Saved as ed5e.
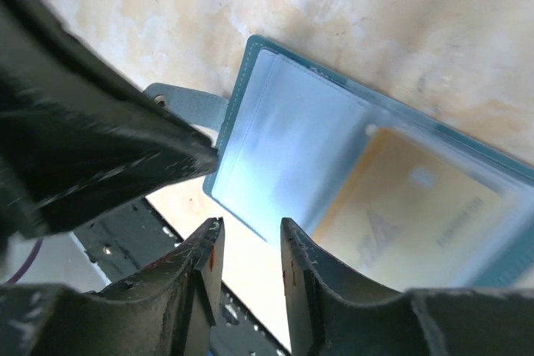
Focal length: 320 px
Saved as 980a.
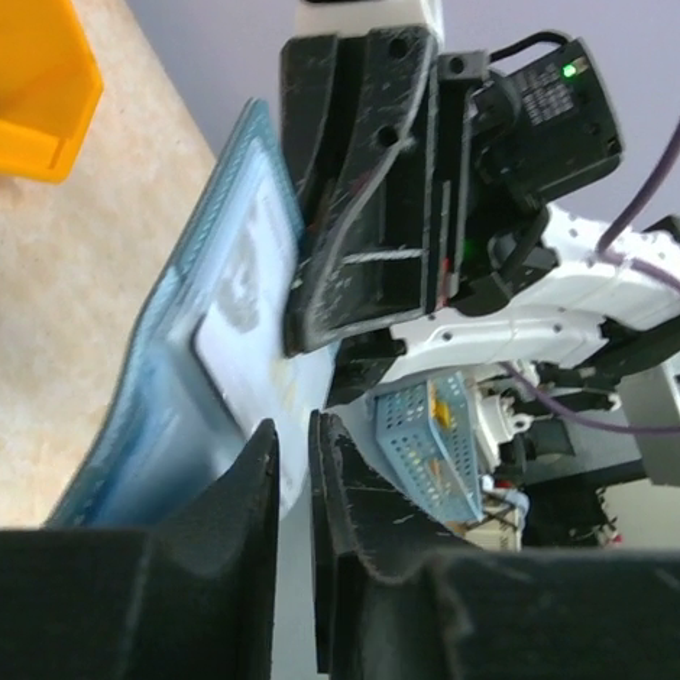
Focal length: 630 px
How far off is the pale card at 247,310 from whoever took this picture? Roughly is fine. ~150 mm
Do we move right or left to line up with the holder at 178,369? left
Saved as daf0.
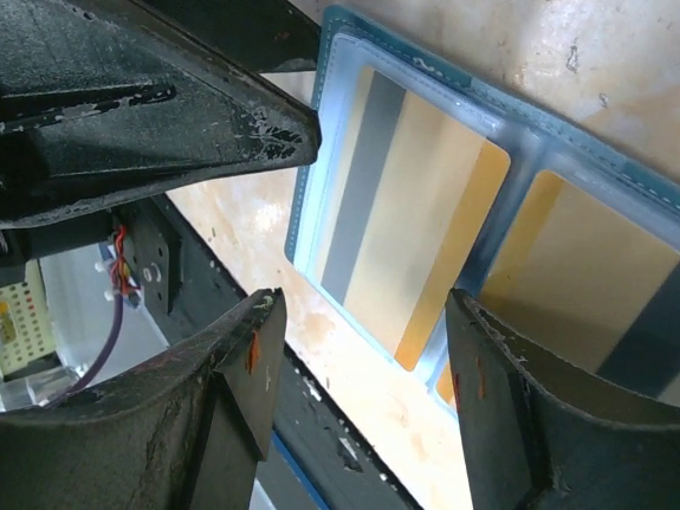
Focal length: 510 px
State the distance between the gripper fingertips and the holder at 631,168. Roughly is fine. ~78 mm
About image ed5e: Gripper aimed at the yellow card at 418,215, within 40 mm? no
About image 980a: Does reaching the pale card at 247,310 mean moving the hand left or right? left
